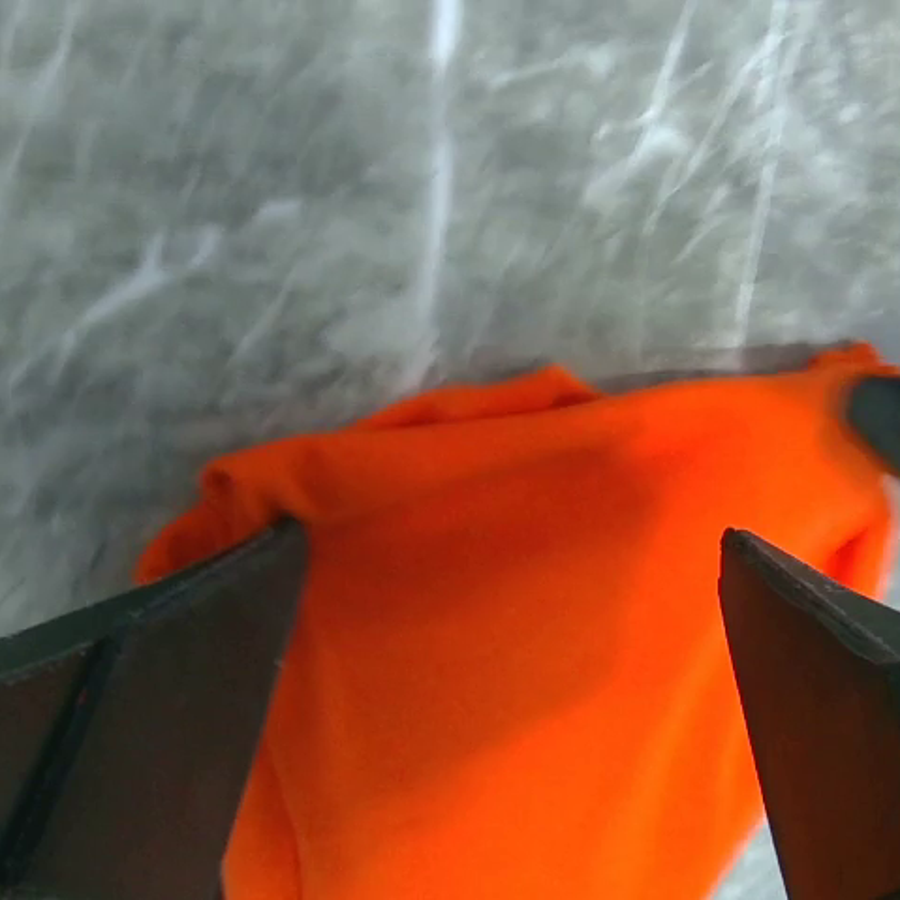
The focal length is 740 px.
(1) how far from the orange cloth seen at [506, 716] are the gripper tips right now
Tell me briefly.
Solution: The gap is 5.2 centimeters.
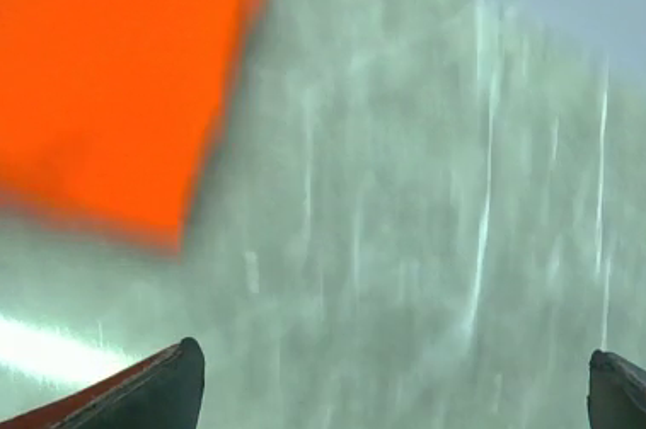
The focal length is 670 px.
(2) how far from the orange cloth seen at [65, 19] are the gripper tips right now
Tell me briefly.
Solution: The gap is 31.0 centimeters.
